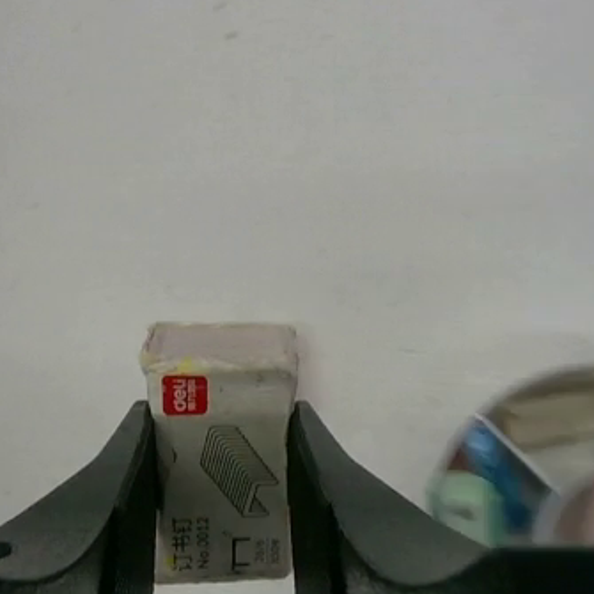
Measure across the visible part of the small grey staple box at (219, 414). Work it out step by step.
Physical span ≈ 5.0 cm
Edges: (219, 325), (219, 580)
Span in pixels = 580 − 325 = 255 px
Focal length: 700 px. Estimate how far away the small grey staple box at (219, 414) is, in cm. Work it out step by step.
Depth = focal length × physical span / span in pixels = 700 × 5.0 / 255 = 13.7 cm
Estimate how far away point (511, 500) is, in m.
0.273
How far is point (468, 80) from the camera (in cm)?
41.2
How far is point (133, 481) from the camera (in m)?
0.099
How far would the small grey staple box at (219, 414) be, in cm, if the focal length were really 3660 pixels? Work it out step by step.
Depth = focal length × physical span / span in pixels = 3660 × 5.0 / 255 = 71.8 cm
